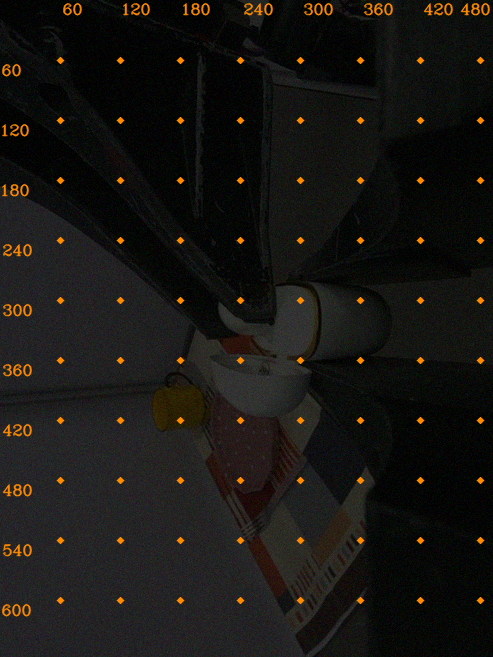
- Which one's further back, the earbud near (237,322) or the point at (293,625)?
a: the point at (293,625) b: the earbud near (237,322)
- a
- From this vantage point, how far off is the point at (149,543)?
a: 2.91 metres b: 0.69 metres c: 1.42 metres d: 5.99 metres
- b
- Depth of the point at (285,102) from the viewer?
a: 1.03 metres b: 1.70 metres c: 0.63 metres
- c
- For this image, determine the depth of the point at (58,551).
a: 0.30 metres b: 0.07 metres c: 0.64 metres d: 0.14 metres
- c
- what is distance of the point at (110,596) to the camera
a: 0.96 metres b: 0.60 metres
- b
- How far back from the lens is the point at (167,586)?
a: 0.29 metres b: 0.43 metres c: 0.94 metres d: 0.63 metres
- d
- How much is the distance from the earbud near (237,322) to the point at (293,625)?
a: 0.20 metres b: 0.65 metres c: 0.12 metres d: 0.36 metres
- b
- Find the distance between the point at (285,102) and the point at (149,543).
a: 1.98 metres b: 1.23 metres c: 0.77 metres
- c
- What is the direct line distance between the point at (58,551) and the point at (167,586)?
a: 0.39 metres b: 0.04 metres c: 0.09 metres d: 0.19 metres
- d
